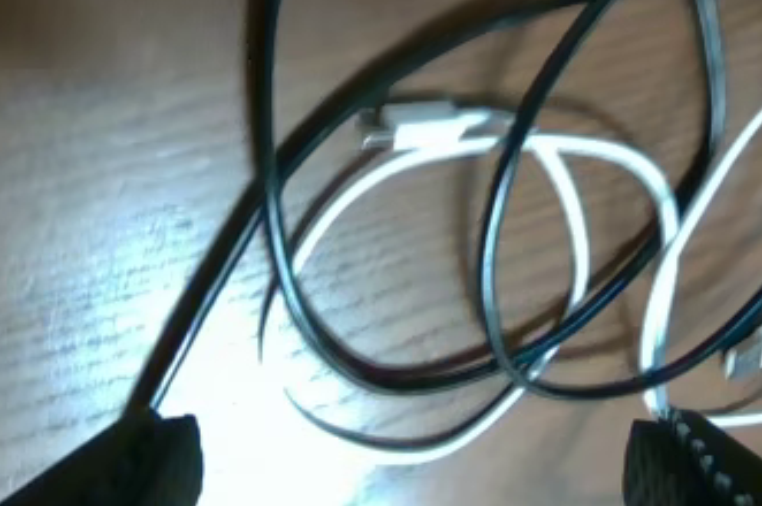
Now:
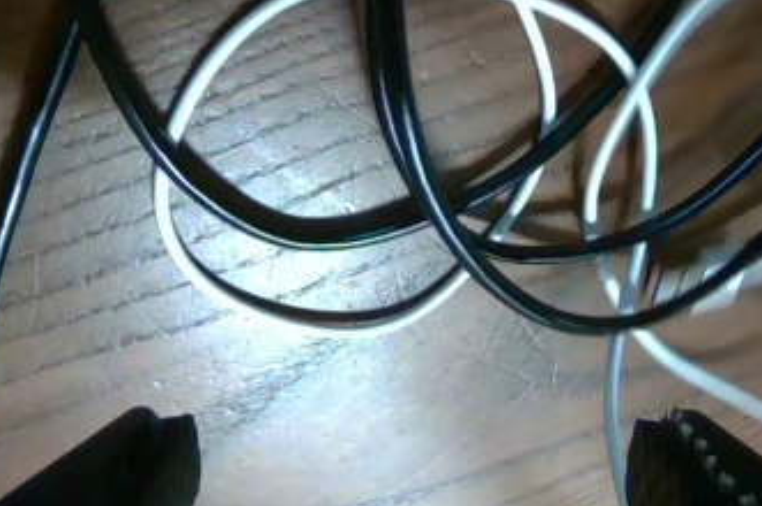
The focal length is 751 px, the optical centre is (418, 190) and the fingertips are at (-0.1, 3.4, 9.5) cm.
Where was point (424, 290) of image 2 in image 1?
[478, 413]
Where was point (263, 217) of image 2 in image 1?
[361, 365]
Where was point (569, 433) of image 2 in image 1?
out of view
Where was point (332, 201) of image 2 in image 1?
[418, 351]
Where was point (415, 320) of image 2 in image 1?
[466, 443]
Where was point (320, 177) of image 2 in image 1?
[411, 332]
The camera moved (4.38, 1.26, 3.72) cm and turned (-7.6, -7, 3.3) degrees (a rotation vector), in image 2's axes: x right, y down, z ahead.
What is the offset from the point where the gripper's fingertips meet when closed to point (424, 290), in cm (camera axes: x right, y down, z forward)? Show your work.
Match in image 1: (478, 413)
Lens distortion: small
Without the rotation = (478, 413) rotated by (7.6, 7, -3.3) degrees = (578, 305)
Disparity in x = 578 − 424 = 154 px
Pixels from centre = 578 − 418 = 160 px
Depth = (focal length × move right − pixels from centre × move ahead) / disparity = (751 × 4.38 − 160 × 3.72) / 154 = (3289.38 − 595.2) / 154 = 2694.18 / 154 = 17.5 cm
Right of the camera = (x − centre x) × depth / focal length = (424 − 418) × 17.5 / 751 = 0.1 cm
Down from the camera = (y − centre y) × depth / focal length = (290 − 190) × 17.5 / 751 = 2.3 cm
Offset = (right, down, depth) − fingertips = (0.1, 2.3, 17.5) − (-0.1, 3.4, 9.5) = (0.2, -1.1, 8.0) cm
Between the fingers? no
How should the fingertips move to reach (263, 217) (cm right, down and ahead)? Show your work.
Match in image 1: (361, 365)
Lens distortion: small
Without the rotation = (361, 365) rotated by (7.6, 7, -3.3) degrees = (460, 263)
Disparity in x = 460 − 263 = 197 px
Pixels from centre = 460 − 418 = 42 px
Depth = (focal length × move right − pixels from centre × move ahead) / disparity = (751 × 4.38 − 42 × 3.72) / 197 = (3289.38 − 156.24) / 197 = 3133.14 / 197 = 15.9 cm
Right of the camera = (x − centre x) × depth / focal length = (263 − 418) × 15.9 / 751 = -3.3 cm
Down from the camera = (y − centre y) × depth / focal length = (217 − 190) × 15.9 / 751 = 0.6 cm
Offset = (right, down, depth) − fingertips = (-3.3, 0.6, 15.9) − (-0.1, 3.4, 9.5) = (-3.2, -2.8, 6.4) cm
Between the fingers? no
